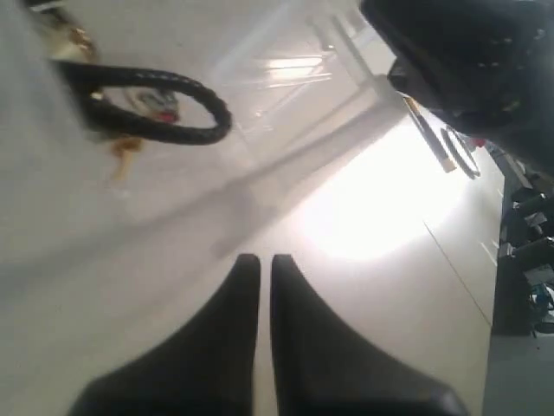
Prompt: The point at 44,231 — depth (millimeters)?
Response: 275 mm.

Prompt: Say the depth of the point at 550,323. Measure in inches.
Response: 45.5 in.

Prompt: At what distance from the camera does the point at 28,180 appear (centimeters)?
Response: 28.1 cm.

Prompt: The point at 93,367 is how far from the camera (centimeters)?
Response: 25.6 cm.

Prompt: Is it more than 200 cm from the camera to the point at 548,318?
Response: No.

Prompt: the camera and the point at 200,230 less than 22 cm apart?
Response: No.

